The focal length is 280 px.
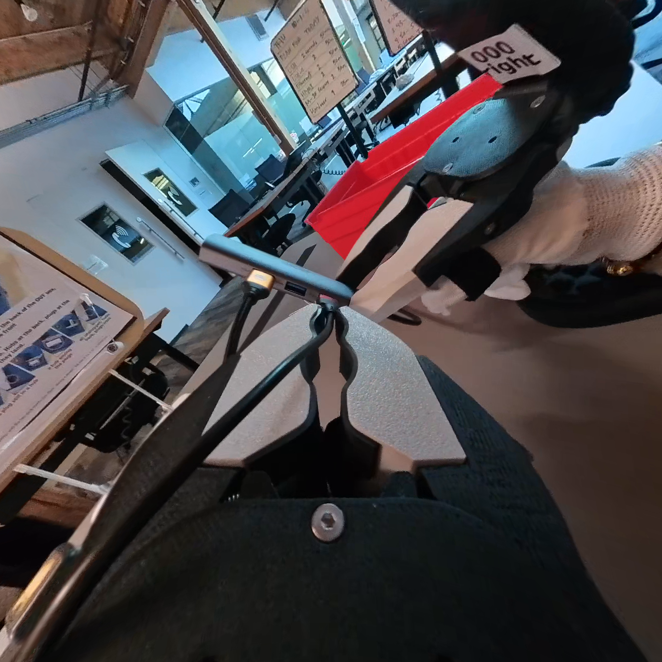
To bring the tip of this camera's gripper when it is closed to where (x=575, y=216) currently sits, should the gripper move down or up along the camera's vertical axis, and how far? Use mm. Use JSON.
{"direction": "up", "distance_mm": 47}

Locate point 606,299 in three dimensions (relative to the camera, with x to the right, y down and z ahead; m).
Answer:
(0.176, -0.020, 0.177)

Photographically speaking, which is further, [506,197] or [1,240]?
[1,240]

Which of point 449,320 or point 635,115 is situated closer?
point 449,320

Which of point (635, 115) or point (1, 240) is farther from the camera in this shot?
point (1, 240)

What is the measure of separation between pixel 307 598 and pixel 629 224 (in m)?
0.208

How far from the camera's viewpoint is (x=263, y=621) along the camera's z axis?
39 millimetres

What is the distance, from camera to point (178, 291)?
14.924 feet

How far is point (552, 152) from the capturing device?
116 millimetres

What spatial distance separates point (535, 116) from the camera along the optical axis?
0.397 feet

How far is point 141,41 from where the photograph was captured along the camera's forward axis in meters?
3.780

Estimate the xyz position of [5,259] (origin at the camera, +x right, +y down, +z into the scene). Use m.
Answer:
(-0.433, -0.095, 0.369)

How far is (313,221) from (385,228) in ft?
1.041

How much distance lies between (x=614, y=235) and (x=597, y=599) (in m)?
0.175

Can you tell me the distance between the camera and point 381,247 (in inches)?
7.31

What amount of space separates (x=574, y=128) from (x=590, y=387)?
0.450ft

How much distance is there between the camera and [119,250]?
13.255 feet

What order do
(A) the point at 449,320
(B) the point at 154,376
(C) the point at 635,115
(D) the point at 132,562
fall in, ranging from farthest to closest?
(B) the point at 154,376
(C) the point at 635,115
(A) the point at 449,320
(D) the point at 132,562

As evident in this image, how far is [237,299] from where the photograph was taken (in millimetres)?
3858

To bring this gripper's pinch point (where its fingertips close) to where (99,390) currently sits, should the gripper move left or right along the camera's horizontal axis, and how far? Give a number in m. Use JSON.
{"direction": "left", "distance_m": 1.161}

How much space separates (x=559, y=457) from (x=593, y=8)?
7.89 inches

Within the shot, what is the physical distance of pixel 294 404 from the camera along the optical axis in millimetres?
77

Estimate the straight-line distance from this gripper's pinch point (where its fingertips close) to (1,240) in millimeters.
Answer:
508

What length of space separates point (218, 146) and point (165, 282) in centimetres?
258.3

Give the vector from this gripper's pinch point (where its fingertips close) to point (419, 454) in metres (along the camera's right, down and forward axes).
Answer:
(0.021, 0.038, -0.079)

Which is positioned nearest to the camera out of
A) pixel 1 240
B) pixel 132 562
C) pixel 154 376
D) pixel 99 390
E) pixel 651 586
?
pixel 132 562

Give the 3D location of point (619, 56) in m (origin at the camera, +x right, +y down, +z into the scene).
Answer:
(0.123, -0.118, 0.119)
